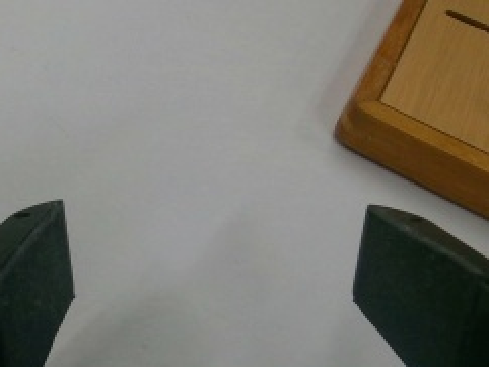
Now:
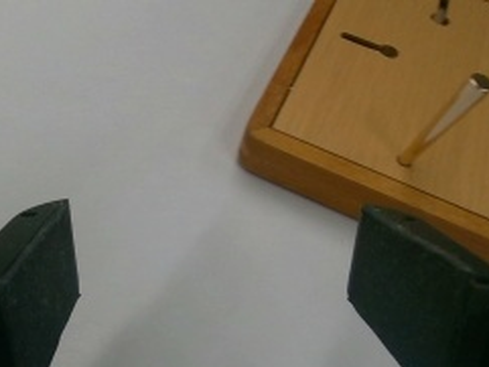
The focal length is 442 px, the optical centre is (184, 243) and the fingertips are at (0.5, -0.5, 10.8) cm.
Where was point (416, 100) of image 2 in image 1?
out of view
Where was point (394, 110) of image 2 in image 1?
out of view
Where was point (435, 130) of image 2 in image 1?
out of view
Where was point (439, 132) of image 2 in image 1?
out of view
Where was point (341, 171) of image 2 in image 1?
[454, 151]
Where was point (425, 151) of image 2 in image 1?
out of view
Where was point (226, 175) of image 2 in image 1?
[319, 150]
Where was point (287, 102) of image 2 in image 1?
[393, 77]
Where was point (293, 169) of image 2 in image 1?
[398, 146]
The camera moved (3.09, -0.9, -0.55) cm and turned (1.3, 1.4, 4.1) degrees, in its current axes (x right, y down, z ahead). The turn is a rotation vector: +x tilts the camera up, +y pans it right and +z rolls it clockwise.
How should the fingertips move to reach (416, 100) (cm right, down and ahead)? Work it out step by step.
Match in image 1: out of view, so can't triangulate
Depth: about 18.8 cm
Right of the camera = (x - centre x) * depth / focal length = (416 - 184) * 18.8 / 442 = 9.9 cm
Down from the camera = (y - centre y) * depth / focal length = (100 - 243) * 18.8 / 442 = -6.1 cm
Offset = (right, down, depth) - fingertips = (9.9, -6.1, 18.8) - (0.5, -0.5, 10.8) = (9.4, -5.6, 8.0) cm
Between the fingers? no
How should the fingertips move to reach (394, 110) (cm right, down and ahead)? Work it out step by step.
Match in image 1: out of view, so can't triangulate
Depth: about 18.4 cm
Right of the camera = (x - centre x) * depth / focal length = (394 - 184) * 18.4 / 442 = 8.7 cm
Down from the camera = (y - centre y) * depth / focal length = (110 - 243) * 18.4 / 442 = -5.5 cm
Offset = (right, down, depth) - fingertips = (8.7, -5.5, 18.4) - (0.5, -0.5, 10.8) = (8.2, -5.0, 7.6) cm
Between the fingers? no
